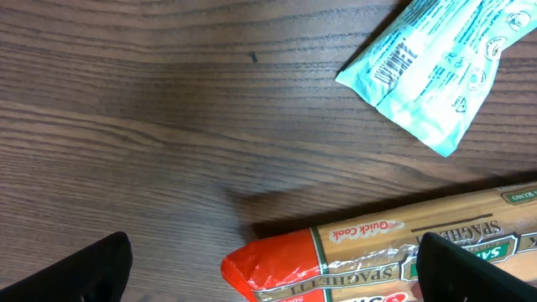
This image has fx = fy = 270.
### Find the gripper displacement, left-right and up-down in the camera view, that aligns it with the crinkled wipes packet at pixel (422,74). Measure in centimeters. Roughly is fine. Answer in JSON. Use signs: + is right and up.
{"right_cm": 9, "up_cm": 4}

### How far ahead of the fingertips, along the gripper's axis, is the crinkled wipes packet at pixel (422,74)? Measure in centimeters. Roughly is fine. Answer in JSON.
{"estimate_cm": 9}

